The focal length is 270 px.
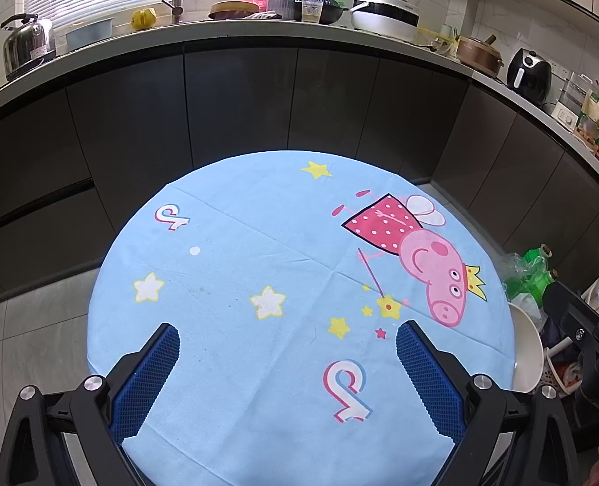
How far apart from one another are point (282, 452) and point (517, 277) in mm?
1027

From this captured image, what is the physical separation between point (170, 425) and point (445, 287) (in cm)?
34.7

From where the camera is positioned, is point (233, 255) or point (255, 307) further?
point (233, 255)

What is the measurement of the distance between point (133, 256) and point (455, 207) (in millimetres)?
1627

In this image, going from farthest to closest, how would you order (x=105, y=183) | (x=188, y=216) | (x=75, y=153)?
(x=105, y=183), (x=75, y=153), (x=188, y=216)

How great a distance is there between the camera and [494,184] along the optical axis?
1.15m

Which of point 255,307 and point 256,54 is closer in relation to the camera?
point 255,307

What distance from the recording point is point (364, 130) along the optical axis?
103.5cm

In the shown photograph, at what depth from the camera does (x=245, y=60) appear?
635 mm

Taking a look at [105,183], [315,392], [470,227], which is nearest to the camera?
[315,392]

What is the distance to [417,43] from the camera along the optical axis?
3.227ft

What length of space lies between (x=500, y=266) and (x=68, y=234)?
1642mm

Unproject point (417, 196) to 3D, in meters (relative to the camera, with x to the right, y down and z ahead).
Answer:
(0.205, -0.082, 0.442)

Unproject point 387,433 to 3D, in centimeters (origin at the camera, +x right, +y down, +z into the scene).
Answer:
(8.2, 17.2, 19.5)

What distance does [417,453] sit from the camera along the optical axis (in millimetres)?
179

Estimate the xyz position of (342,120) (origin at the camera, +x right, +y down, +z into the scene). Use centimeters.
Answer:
(16.5, -46.2, 94.8)

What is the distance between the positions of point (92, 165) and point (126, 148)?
4.87 inches

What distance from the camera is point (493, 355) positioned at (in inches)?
9.87

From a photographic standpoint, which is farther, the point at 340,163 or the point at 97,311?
the point at 340,163

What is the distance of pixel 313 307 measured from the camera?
0.28m

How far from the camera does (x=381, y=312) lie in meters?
0.28

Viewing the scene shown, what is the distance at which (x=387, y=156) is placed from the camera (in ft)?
3.99

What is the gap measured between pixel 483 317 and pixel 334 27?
856 mm
